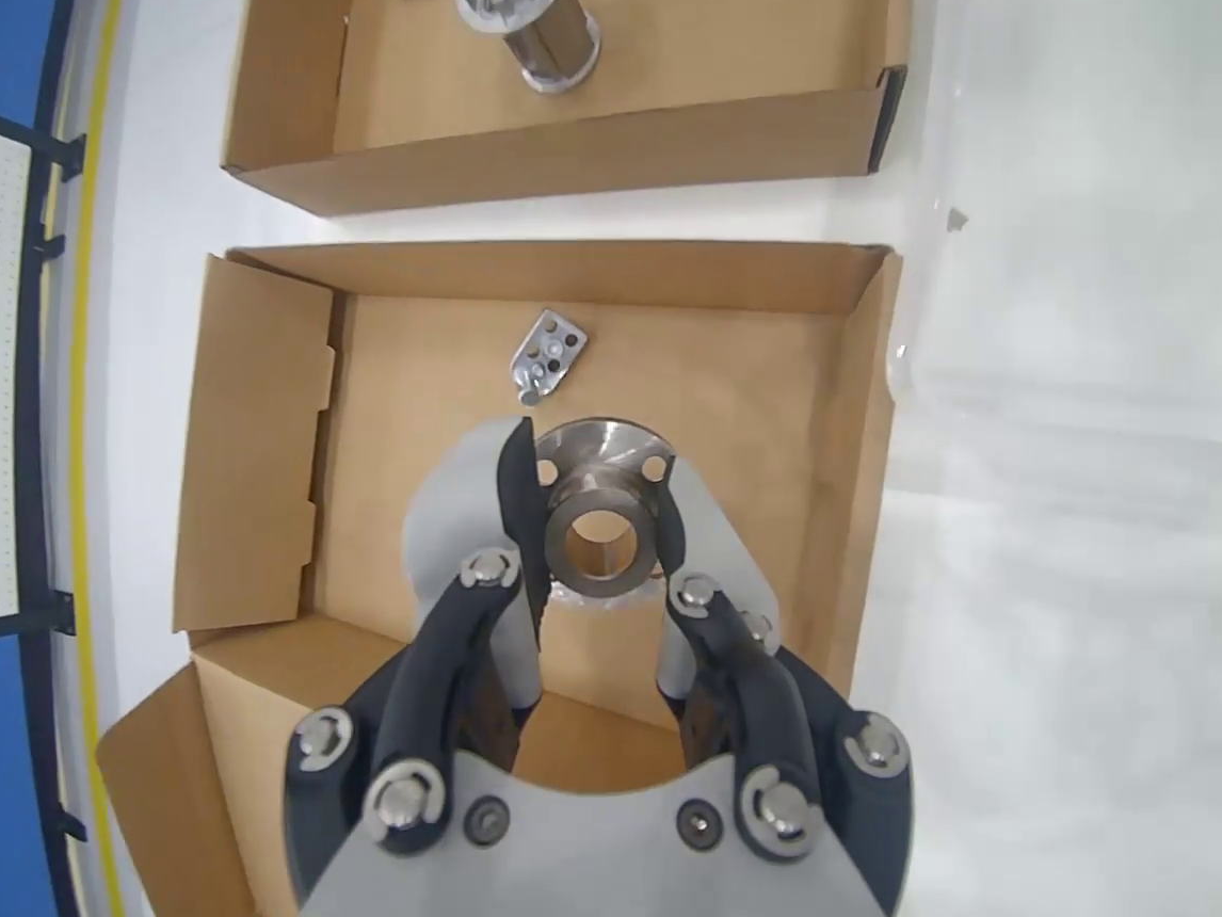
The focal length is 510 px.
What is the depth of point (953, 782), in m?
0.202
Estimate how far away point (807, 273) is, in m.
0.180
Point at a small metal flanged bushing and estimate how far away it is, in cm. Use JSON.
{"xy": [607, 466], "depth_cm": 13.4}
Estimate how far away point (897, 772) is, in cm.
6.6
